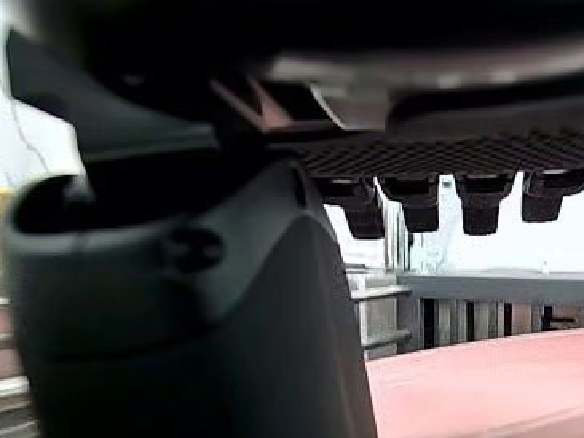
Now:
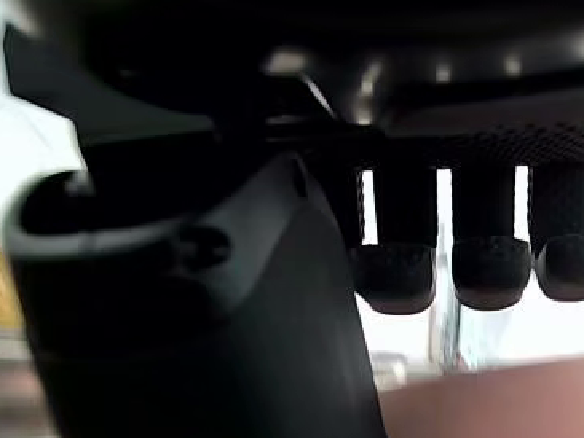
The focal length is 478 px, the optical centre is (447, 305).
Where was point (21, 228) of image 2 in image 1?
on the gripper
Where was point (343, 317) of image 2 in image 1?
on the gripper
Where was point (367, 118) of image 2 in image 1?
on the gripper
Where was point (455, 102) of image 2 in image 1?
on the gripper
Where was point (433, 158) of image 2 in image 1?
on the gripper
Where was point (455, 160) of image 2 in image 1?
on the gripper
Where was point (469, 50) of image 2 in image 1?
on the gripper
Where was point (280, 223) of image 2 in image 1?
on the gripper
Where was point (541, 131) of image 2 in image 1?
on the gripper
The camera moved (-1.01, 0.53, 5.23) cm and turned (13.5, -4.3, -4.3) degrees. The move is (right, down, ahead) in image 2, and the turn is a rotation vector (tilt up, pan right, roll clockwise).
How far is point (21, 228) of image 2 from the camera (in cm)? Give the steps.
In image 1: it moves with the camera, so can't triangulate
Estimated depth ≈ 4.5 cm
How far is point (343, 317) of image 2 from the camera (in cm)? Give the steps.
In image 1: it moves with the camera, so can't triangulate
Estimated depth ≈ 6.7 cm
